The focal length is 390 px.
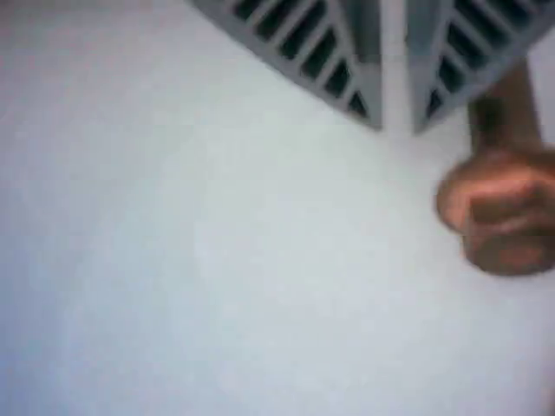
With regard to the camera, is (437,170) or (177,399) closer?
(437,170)

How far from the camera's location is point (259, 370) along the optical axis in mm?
179

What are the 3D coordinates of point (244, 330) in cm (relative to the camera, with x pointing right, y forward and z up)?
(-1.4, 17.0, -5.3)

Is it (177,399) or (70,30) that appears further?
(177,399)

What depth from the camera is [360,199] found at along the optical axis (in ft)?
0.46

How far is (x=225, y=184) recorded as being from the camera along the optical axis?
0.14 meters

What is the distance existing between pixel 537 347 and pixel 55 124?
7.96 inches

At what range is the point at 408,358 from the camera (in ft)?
0.55

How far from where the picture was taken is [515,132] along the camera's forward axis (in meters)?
0.10

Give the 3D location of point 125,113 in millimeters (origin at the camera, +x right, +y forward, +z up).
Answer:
(-52, 135, 32)

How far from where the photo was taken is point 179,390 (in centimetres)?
18.9

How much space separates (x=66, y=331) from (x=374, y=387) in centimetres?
14.0

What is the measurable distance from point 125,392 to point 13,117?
13.5 centimetres

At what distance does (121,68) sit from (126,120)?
1.7cm

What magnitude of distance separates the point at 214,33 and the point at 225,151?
3.8 centimetres

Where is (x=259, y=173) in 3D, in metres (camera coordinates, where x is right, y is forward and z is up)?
(-0.006, 0.141, 0.012)

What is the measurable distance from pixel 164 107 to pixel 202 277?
0.07m

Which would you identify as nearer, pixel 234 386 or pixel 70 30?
pixel 70 30

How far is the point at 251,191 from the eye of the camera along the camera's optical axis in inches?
5.66

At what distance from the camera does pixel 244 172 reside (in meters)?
0.14

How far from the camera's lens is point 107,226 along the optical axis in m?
0.15
